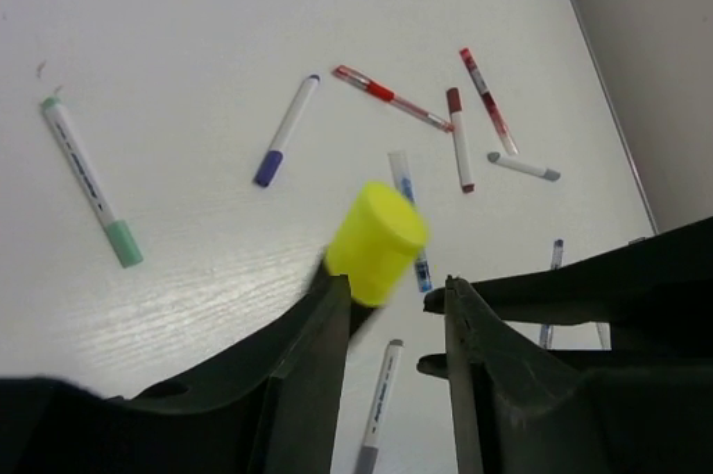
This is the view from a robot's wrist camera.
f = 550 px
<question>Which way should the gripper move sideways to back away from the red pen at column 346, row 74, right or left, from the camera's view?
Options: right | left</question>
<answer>right</answer>
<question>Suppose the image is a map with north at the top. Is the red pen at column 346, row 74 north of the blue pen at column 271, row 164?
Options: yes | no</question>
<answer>yes</answer>
